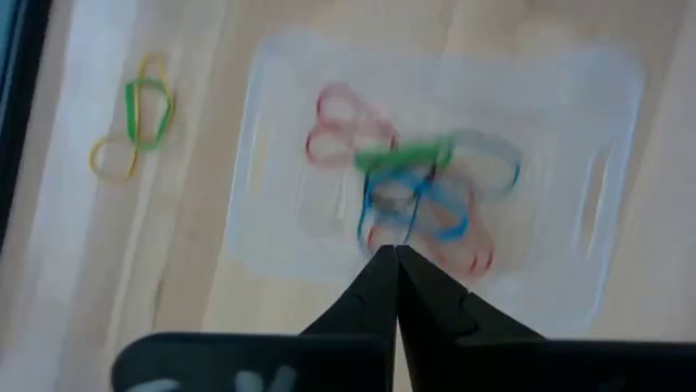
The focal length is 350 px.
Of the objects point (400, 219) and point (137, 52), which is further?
point (137, 52)

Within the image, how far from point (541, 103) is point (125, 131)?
34.4cm

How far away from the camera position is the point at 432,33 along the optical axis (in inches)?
10.07

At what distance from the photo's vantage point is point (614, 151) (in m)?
0.228

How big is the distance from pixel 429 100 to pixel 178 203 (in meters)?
0.224

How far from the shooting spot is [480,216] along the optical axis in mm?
245

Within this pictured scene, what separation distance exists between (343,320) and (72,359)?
0.396 metres

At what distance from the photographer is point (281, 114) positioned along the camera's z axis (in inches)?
11.12

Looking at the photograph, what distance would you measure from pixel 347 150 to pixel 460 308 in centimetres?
21.0

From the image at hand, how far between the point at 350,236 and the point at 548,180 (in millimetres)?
143

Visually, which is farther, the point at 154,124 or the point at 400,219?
the point at 154,124

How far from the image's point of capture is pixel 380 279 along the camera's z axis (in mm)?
80

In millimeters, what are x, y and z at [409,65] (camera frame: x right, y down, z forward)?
(43, -99, 259)

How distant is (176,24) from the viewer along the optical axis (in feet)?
1.008

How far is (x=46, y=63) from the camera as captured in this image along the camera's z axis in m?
0.341

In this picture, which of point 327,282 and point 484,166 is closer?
point 484,166

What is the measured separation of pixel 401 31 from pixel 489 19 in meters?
0.062

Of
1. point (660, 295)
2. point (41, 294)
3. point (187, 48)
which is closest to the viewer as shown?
point (660, 295)

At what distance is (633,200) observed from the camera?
0.225 meters

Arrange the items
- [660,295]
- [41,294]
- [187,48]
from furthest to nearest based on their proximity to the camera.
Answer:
[41,294], [187,48], [660,295]

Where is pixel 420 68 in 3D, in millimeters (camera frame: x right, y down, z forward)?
(51, -96, 257)

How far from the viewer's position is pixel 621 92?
227 millimetres

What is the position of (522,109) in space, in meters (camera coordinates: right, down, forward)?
(0.117, -0.062, 0.240)
